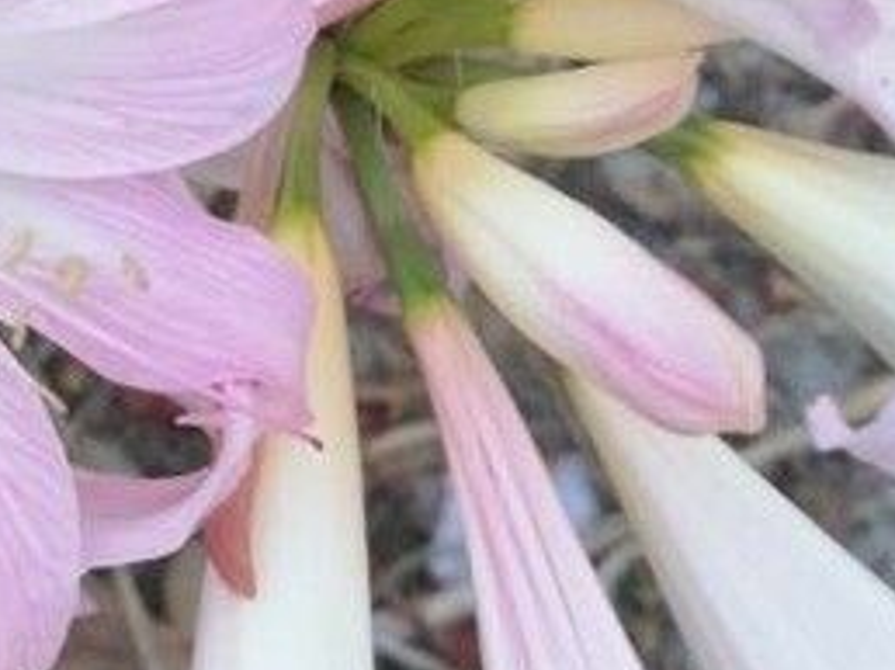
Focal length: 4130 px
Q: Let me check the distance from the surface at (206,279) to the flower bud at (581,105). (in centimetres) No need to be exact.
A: 5
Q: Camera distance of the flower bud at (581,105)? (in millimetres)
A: 401
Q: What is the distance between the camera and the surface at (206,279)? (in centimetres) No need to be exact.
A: 38
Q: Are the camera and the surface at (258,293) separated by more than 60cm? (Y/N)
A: N
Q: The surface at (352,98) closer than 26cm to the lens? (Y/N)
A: N
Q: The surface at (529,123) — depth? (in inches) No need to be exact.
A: 16
